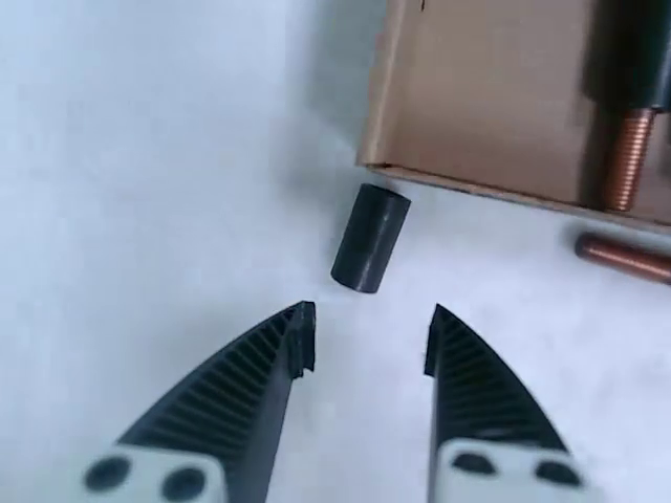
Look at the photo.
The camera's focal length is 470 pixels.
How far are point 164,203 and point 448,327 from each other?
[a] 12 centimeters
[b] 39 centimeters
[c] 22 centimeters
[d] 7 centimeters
[a]
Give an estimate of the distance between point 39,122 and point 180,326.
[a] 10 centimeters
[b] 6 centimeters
[a]
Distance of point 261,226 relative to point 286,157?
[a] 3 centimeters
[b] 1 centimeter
[a]
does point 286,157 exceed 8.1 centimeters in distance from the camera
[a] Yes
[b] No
[a]
